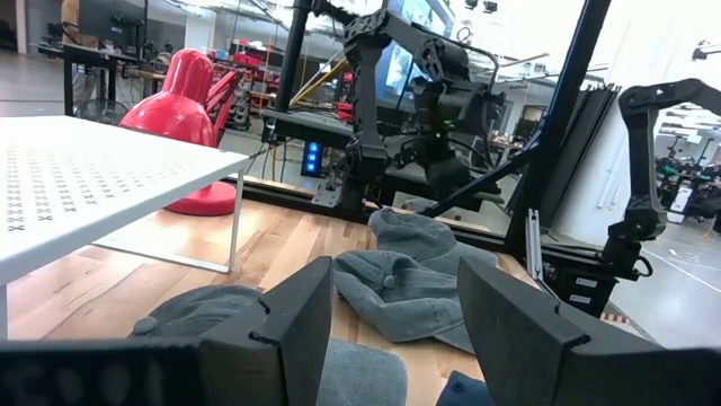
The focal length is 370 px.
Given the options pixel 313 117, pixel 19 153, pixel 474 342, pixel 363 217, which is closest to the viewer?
pixel 474 342

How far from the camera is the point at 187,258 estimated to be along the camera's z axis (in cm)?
49.8

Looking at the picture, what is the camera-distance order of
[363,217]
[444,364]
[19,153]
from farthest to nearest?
[363,217]
[444,364]
[19,153]

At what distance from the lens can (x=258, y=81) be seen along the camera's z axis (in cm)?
344.1

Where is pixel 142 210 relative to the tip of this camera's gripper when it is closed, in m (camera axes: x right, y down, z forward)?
(-0.157, -0.017, 0.130)

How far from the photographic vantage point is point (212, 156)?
404 mm

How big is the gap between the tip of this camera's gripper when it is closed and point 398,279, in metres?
0.400

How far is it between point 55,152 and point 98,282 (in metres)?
0.175

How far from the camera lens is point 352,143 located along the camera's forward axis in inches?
28.76

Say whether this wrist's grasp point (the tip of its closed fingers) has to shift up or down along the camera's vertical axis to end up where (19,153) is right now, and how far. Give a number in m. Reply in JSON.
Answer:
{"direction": "up", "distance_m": 0.062}

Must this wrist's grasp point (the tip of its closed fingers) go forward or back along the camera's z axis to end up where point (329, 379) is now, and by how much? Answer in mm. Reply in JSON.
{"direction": "forward", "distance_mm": 203}

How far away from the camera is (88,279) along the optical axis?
0.418 m

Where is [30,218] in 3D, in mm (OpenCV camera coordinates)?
(-176, 6, 191)

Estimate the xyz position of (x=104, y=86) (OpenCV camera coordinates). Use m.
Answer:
(-2.466, -1.150, 3.432)

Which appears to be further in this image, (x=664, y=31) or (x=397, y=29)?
(x=664, y=31)

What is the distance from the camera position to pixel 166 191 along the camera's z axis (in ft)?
0.878

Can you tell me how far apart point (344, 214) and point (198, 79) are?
14.51 inches

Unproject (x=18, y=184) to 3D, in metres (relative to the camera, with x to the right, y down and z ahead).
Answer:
(-0.221, -0.015, 0.231)

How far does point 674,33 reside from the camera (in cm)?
304.4

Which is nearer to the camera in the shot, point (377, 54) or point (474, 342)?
point (474, 342)

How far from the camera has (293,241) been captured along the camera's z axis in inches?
24.48

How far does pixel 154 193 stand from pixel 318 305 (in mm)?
223

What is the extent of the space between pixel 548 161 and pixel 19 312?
820 millimetres

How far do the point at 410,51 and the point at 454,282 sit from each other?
36.7 cm

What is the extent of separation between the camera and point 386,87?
103.3cm

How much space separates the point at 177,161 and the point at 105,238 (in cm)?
26.5

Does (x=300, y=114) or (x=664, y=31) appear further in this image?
(x=664, y=31)
